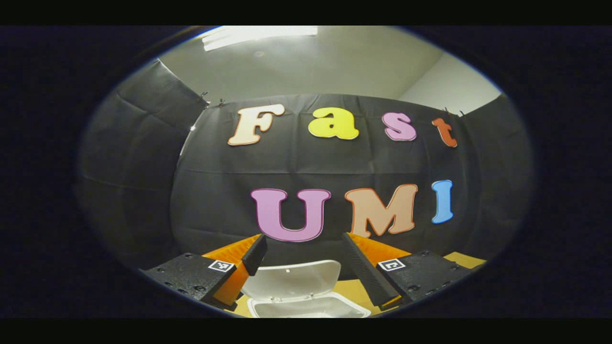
Using depth, how far is the surface at x=354, y=254 from the surface at x=337, y=128?
Options: 63 cm | 36 cm
63 cm
Judging by depth only, is the surface at x=288, y=111 nearer to the viewer than the surface at x=354, y=242?
Options: Yes | No
No
The surface at x=200, y=157 is how far from the camera?
Options: 17 cm | 34 cm | 8 cm | 67 cm
67 cm
